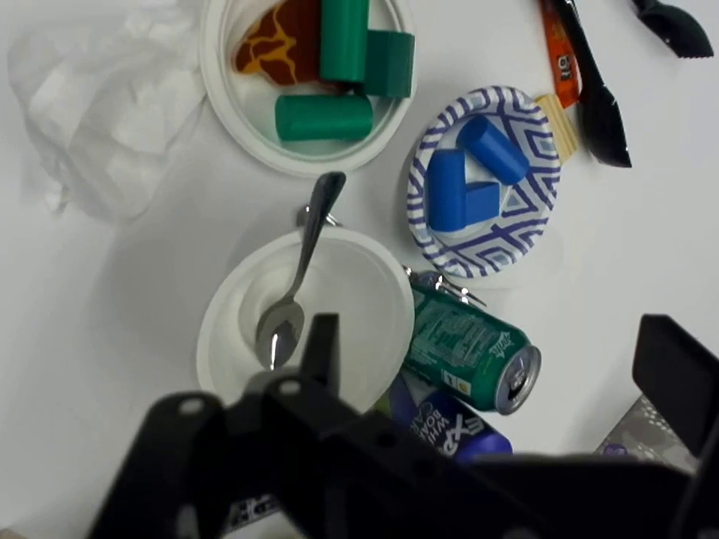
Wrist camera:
In three-dimensional space, how far apart are the white bowl at column 368, row 291 and the shallow white dish at column 252, row 123, in inches? A rough figure will do. Digits only.
5
Which sits in front relative to the camera, the crumpled tissue at column 109, row 120 or the patterned bowl at column 528, row 220?
crumpled tissue
What distance separates the silver spoon at column 310, row 236 from the camera, in inches? A rough figure will do. Digits only.
13
In three-dimensional space, how far apart are the spray bottle at column 457, row 430 and the green can at column 465, row 344, in inches? A rough figure will do. Digits only.
2
Kindly provide the distance between the silver spoon at column 310, row 236 and the crumpled tissue at column 109, row 120. I need it in inches. A rough figure will do. Digits only.
5
Distance of the spot at pixel column 68, row 49 relative to the patterned bowl at column 528, row 220, in inches? A rough figure will do. Digits only.
14
What distance is the shallow white dish at column 252, row 123 from the camera at, in inches? A rough figure will do. Digits only.
14
